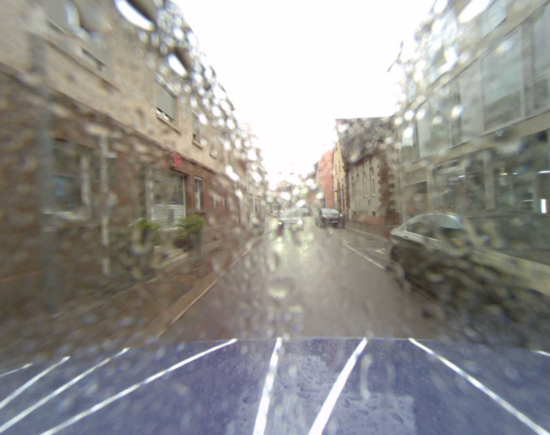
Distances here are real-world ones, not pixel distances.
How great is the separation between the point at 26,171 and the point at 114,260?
2390 mm

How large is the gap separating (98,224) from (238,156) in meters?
18.8

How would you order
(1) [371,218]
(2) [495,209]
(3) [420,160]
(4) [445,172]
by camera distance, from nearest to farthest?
1. (2) [495,209]
2. (4) [445,172]
3. (3) [420,160]
4. (1) [371,218]

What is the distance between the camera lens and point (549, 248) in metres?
3.58

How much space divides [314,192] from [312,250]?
55709 mm

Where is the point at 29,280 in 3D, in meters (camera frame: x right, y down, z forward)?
(-3.60, 0.91, 3.88)

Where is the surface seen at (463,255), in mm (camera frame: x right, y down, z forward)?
(2297, 465, 3080)

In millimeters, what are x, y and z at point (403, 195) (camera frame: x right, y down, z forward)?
(7558, -1264, 14779)

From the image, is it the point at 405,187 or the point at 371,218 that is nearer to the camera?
the point at 405,187

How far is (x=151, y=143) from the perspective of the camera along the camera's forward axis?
732 cm

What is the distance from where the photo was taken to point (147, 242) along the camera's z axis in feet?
17.9

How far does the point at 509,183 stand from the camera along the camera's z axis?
827 centimetres

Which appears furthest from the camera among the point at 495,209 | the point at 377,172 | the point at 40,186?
the point at 377,172

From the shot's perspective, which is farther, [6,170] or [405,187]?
[405,187]

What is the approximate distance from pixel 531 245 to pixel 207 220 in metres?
10.7

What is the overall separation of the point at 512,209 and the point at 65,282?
39.4ft

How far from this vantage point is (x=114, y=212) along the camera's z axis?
5.68 metres

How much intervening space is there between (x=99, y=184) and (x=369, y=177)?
19891 mm

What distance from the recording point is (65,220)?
4.75 m

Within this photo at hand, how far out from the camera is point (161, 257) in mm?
7251

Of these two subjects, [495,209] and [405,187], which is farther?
[405,187]

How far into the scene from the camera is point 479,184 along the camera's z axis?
28.8ft

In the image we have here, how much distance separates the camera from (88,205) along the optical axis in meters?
5.13
